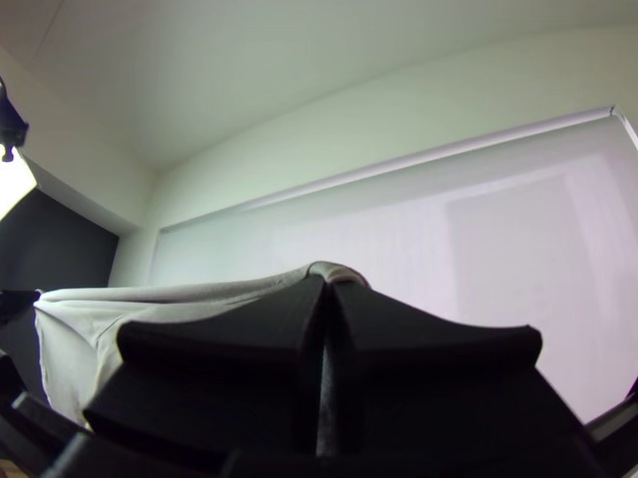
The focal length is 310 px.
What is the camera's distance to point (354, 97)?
945 millimetres

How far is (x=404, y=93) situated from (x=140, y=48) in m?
0.994

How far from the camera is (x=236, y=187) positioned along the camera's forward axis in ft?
3.517

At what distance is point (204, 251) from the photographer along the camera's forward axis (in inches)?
41.07

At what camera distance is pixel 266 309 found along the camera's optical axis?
0.218 feet

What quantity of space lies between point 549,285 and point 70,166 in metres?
2.033

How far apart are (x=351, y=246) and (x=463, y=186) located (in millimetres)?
324

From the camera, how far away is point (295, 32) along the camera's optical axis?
2.580 feet

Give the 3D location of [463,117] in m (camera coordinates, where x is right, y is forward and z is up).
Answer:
(0.402, 0.726, 0.329)

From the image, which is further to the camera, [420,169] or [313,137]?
[313,137]

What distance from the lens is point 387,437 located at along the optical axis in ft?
0.104

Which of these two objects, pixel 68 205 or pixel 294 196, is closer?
pixel 294 196

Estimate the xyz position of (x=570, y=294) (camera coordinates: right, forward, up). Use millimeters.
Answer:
(533, 482, -140)

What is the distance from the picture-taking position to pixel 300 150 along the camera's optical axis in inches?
38.26

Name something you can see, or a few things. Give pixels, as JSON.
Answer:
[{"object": "t-shirt", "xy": [171, 301]}]

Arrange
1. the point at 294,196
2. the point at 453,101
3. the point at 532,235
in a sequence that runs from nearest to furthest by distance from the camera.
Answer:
the point at 532,235 < the point at 453,101 < the point at 294,196

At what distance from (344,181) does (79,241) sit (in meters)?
1.687

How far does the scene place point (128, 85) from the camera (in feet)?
3.250
